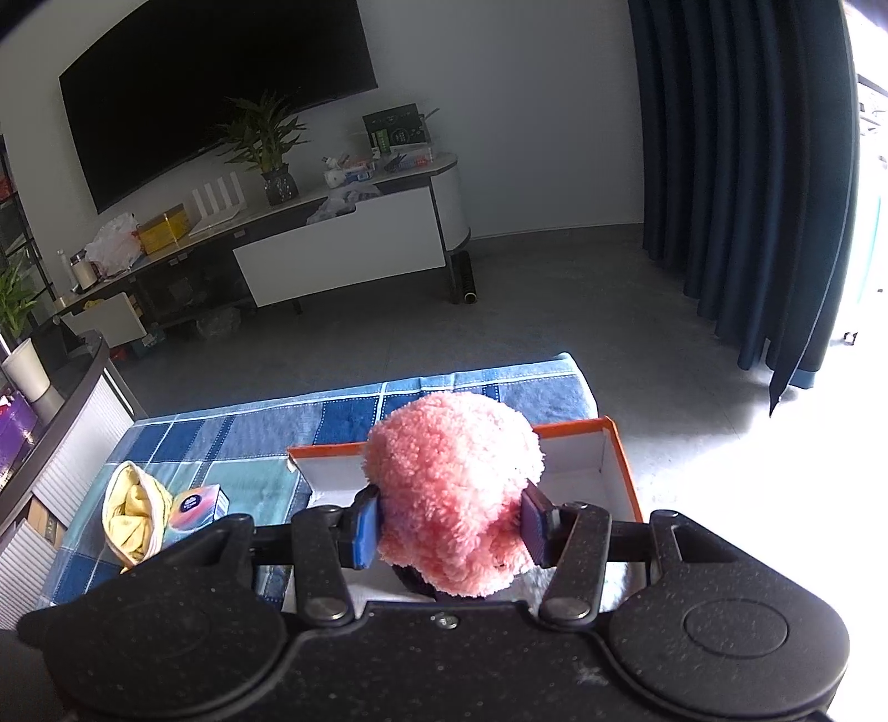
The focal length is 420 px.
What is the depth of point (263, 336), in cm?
138.8
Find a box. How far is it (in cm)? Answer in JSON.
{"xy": [165, 229], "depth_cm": 123.6}
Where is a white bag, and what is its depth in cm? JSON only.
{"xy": [115, 249], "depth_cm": 115.7}
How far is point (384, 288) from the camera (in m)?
1.454
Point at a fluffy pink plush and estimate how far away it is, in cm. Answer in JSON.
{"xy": [451, 462], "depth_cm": 11.3}
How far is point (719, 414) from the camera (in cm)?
73.6
